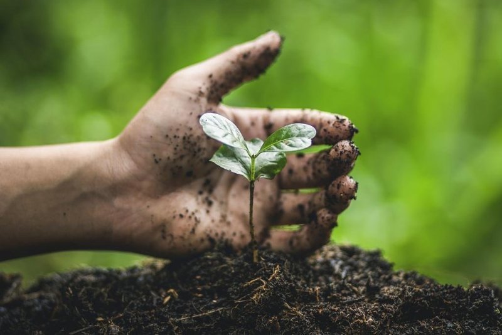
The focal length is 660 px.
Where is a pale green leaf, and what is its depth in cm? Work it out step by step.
Location: (289, 138)
Endpoints: (260, 148), (315, 130)
Apparent span = sqrt((315 - 260)^2 + (148 - 130)^2) = 58 px
Actual span: about 3.8 cm
Distance = focal length * actual span / apparent span = 660 * 3.8 / 58 = 43.2 cm
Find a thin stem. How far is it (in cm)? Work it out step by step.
Location: (250, 210)
Endpoints: (251, 155), (253, 261)
Apparent span = sqrt((253 - 251)^2 + (261 - 155)^2) = 106 px
Actual span: about 7.0 cm
Distance = focal length * actual span / apparent span = 660 * 7.0 / 106 = 43.6 cm
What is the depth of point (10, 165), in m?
0.515
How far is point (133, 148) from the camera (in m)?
0.516
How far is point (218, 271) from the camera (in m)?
0.463
